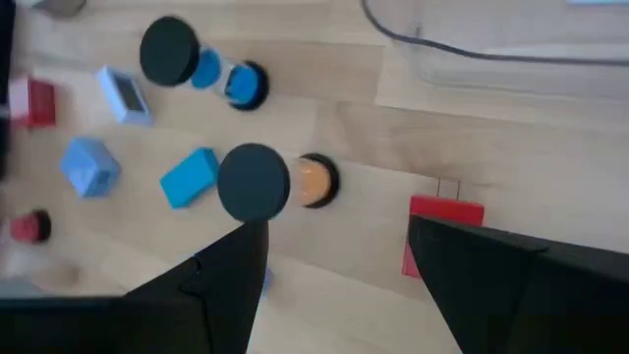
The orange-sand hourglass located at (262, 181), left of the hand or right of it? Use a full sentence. To line up with the orange-sand hourglass located at (262, 181), the gripper must shift left.
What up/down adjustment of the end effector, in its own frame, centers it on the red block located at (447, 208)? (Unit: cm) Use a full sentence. The up/down offset of the red block located at (447, 208) from the tool axis, in the tool frame, is 3.7 centimeters down.
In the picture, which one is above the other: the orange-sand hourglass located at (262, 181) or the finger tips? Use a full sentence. The orange-sand hourglass located at (262, 181) appears above the finger tips in the picture.
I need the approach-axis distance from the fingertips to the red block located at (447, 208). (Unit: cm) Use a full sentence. In the gripper's forward direction, the gap from the tips to the red block located at (447, 208) measures 9.0 centimeters.
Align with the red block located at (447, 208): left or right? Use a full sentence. Relative to the end effector, the red block located at (447, 208) falls on the right.
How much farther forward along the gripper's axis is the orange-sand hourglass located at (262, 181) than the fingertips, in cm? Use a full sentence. To be level with the orange-sand hourglass located at (262, 181), the gripper must still advance 6.9 centimeters.
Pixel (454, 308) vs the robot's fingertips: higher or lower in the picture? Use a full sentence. Pixel (454, 308) is lower in the picture.
